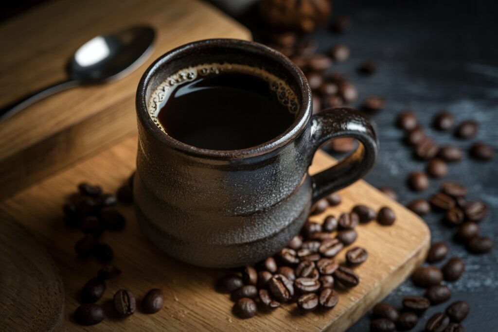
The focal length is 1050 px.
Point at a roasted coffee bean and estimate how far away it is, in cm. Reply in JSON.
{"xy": [427, 276], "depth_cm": 52.1}
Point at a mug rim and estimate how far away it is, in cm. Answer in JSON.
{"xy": [226, 153], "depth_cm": 43.0}
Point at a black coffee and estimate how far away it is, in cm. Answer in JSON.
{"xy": [225, 111], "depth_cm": 48.2}
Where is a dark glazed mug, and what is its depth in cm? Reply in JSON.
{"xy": [241, 179], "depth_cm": 44.2}
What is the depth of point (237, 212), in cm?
45.6
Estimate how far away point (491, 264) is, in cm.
54.3
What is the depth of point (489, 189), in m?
0.583
